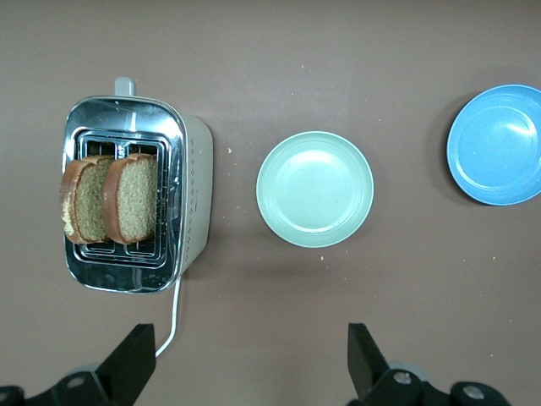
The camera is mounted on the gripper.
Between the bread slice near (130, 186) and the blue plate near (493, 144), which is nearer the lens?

the bread slice

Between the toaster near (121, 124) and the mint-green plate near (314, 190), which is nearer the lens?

the toaster

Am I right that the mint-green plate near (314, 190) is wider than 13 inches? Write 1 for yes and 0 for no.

0

